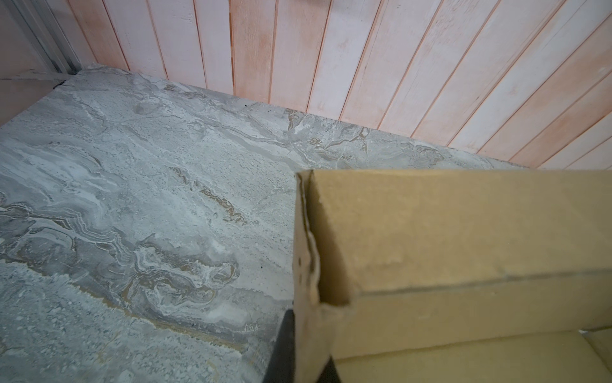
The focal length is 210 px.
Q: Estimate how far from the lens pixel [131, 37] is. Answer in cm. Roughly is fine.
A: Roughly 35 cm.
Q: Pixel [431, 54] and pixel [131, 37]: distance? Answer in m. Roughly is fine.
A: Roughly 0.47 m.
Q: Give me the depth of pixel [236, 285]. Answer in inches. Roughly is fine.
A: Roughly 8 in.
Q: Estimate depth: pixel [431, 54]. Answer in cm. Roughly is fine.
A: Roughly 32 cm.
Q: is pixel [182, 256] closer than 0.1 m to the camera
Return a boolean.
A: False
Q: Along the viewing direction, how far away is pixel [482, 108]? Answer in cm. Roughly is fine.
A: Roughly 37 cm.
